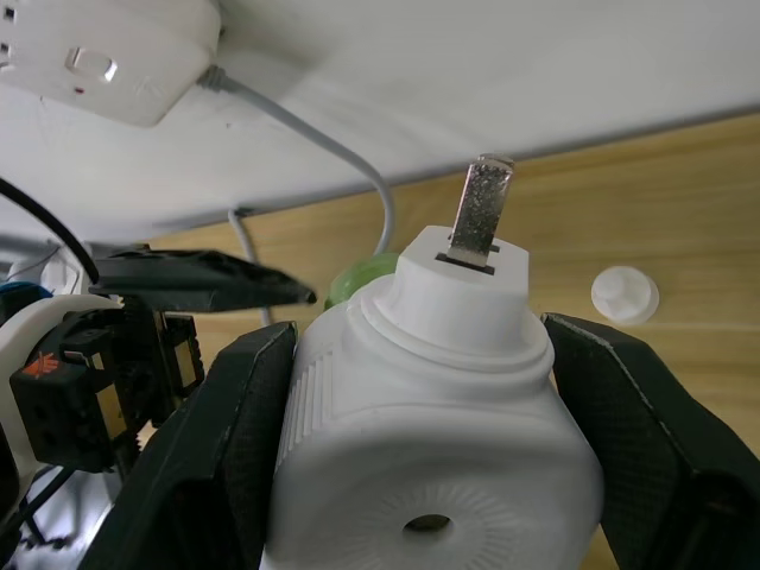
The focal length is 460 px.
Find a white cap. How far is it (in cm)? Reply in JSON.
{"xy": [624, 293], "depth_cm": 22.0}
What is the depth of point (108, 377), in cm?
15.3
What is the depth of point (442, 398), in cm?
6.8
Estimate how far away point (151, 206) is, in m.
0.524
